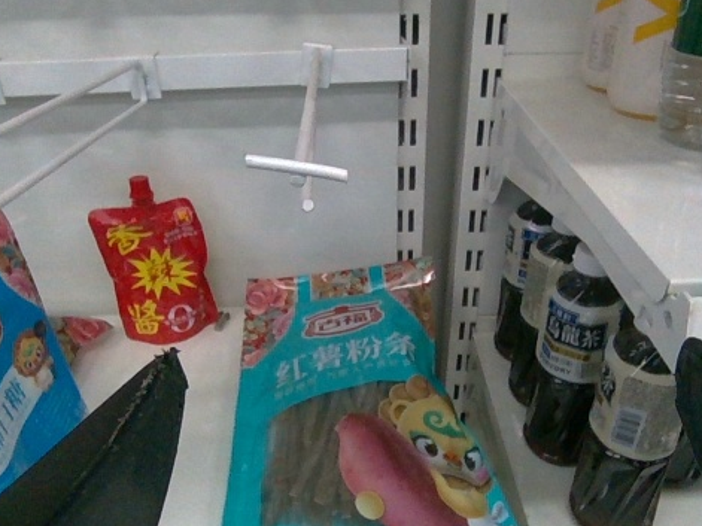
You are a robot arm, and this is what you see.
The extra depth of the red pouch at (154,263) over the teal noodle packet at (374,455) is 15 centimeters.
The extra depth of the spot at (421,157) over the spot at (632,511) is 16 centimeters.
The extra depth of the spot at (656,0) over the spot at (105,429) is 31 centimeters.
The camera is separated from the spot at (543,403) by 51 centimeters.
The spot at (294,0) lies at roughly 50 centimeters from the camera.
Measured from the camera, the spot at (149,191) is 54 centimeters away.
